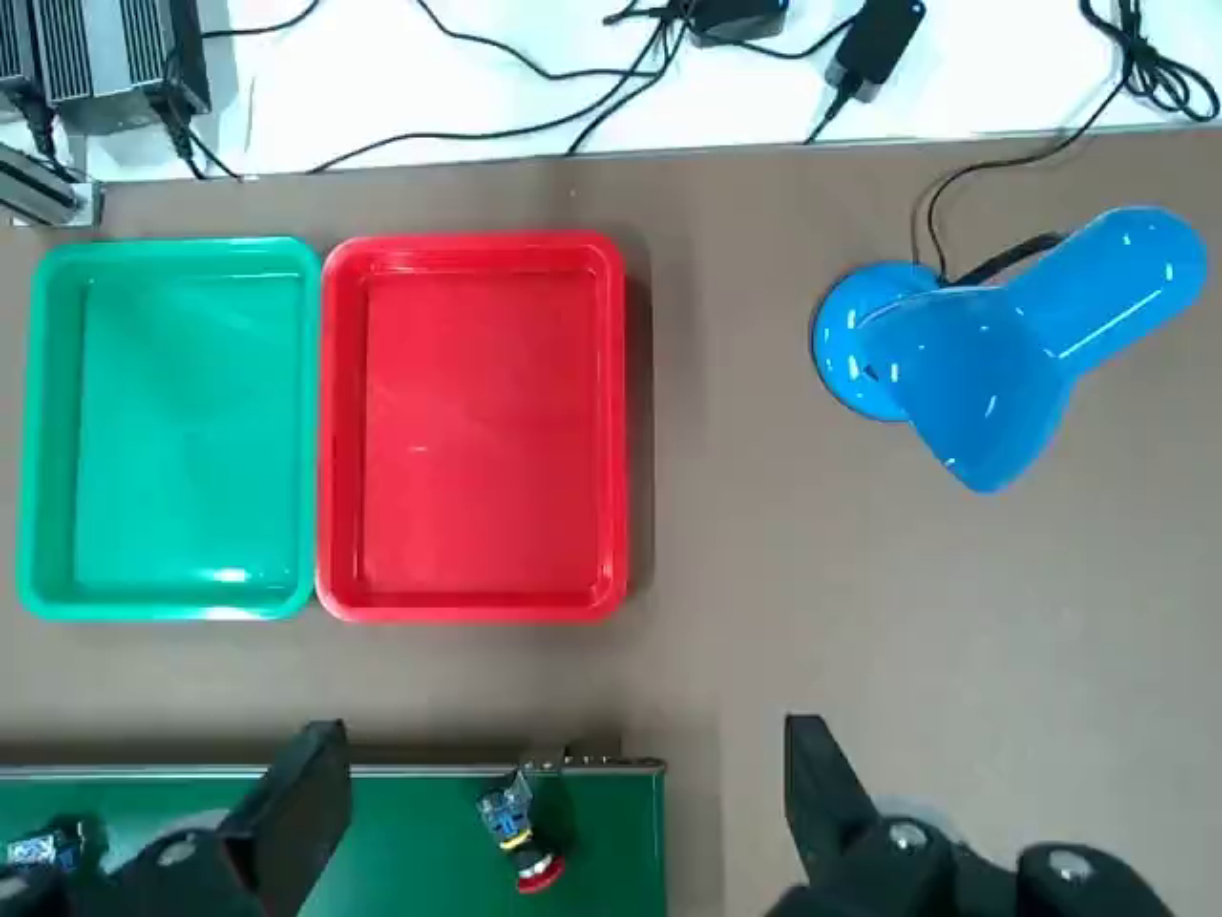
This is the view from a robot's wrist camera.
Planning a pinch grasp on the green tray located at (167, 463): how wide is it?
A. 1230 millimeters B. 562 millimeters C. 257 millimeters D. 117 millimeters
C.
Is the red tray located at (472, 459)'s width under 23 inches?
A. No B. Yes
B.
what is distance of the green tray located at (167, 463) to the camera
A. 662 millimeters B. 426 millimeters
A.
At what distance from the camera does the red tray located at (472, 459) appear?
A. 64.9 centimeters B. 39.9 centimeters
A.
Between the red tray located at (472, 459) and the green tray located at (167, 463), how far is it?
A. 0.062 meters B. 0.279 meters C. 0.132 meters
B.
